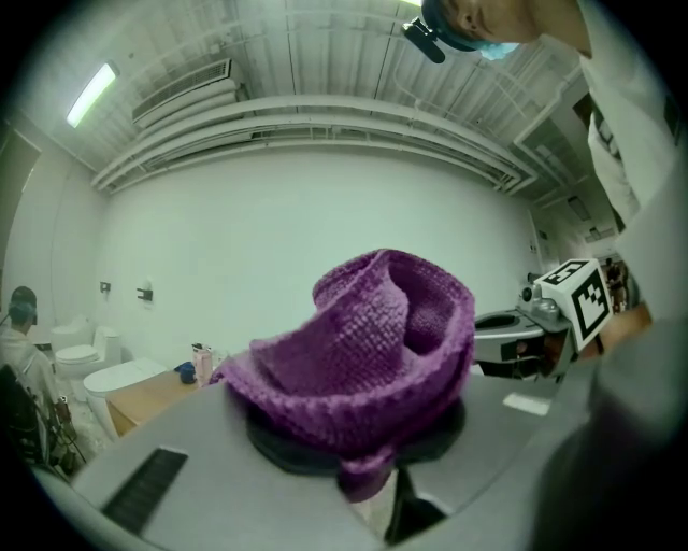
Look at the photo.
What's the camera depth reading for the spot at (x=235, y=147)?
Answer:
About 1.17 meters
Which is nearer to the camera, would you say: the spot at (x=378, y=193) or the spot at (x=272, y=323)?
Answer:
The spot at (x=272, y=323)
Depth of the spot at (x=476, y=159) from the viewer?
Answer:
About 1.30 meters
